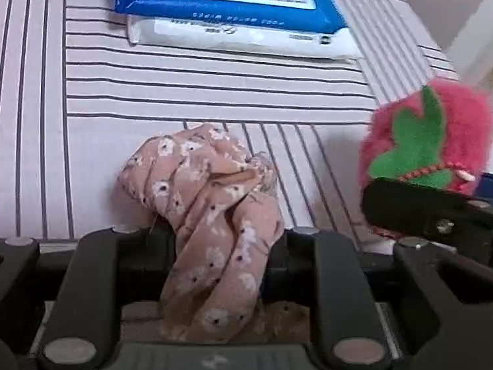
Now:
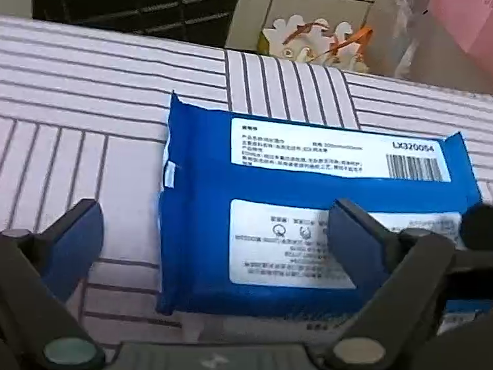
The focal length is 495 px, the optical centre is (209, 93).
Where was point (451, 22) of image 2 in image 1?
out of view
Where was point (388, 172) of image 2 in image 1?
out of view
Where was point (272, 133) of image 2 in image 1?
out of view
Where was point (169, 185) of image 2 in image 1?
out of view
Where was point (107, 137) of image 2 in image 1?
out of view
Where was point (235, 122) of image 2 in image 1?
out of view
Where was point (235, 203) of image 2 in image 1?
out of view
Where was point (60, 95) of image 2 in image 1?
out of view
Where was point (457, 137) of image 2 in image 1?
out of view
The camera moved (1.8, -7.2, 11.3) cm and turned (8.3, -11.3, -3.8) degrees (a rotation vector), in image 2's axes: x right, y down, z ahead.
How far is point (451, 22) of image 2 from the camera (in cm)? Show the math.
Same point in image 1: out of view, so can't triangulate
Depth by eye ~ 84.8 cm
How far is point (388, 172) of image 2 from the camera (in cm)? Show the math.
Same point in image 1: out of view, so can't triangulate
Depth by eye ~ 18.2 cm
